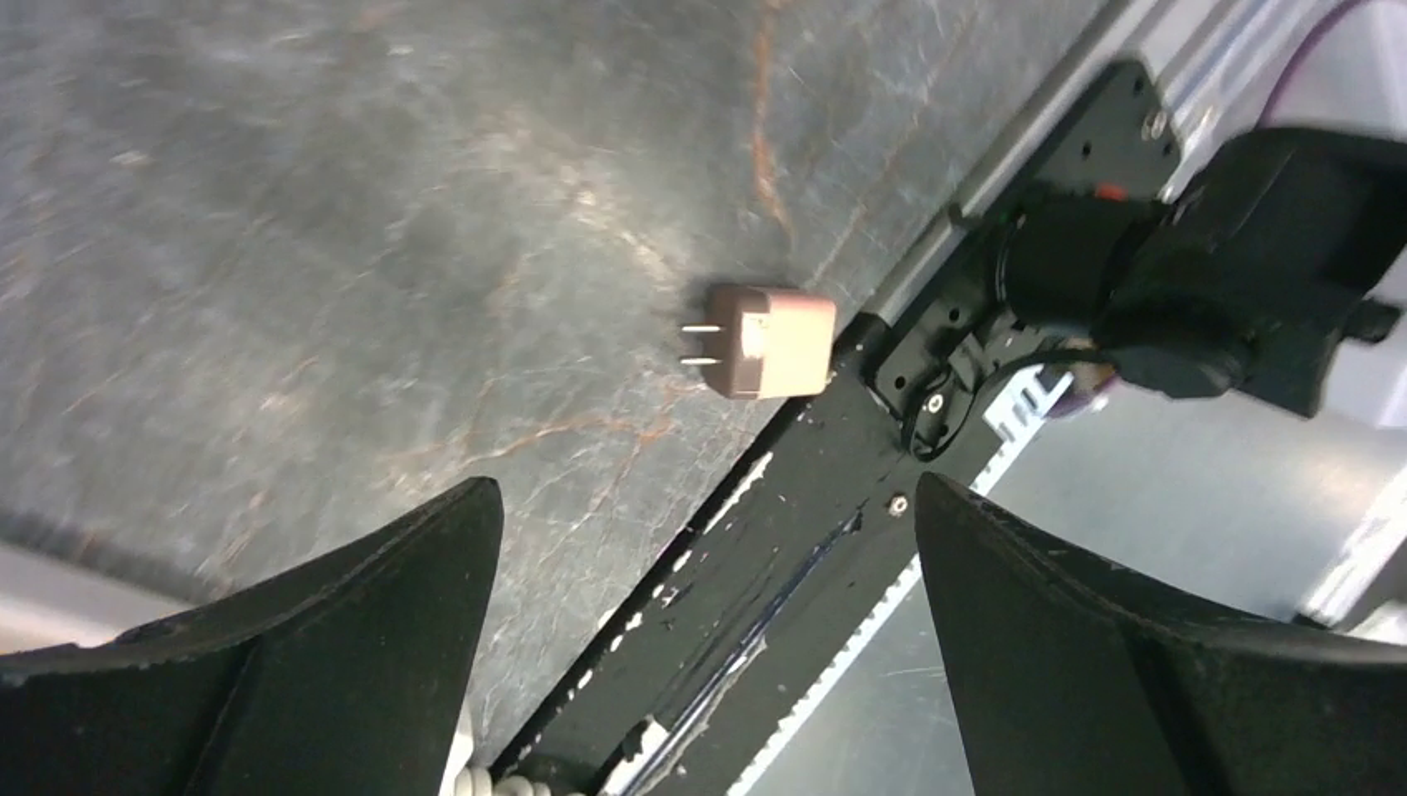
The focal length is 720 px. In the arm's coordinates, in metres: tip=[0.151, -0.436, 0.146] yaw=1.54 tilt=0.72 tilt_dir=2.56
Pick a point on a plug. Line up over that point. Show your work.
Plug: pixel (764, 330)
Spot straight below the gripper: (559, 358)
Offset right in the picture: about 0.071 m
Offset up in the picture: about 0.008 m
Picture right, in the arm's axes = (cos(yaw), sin(yaw)) = (cos(1.54), sin(1.54)) = (0.031, 1.000)
Picture up, in the arm's axes = (-sin(yaw), cos(yaw)) = (-1.000, 0.031)
Move = offset right * picture right + offset up * picture up = 0.071 * (0.031, 1.000) + 0.008 * (-1.000, 0.031) = (-0.006, 0.071) m
Goal = tip + move = (0.151, -0.436) + (-0.006, 0.071) = (0.145, -0.365) m
Length of the move = sqrt((-0.006)^2 + 0.071^2) = 0.071 m
Already lined up (within 0.02 m)? 0.071 >= 0.02, so no
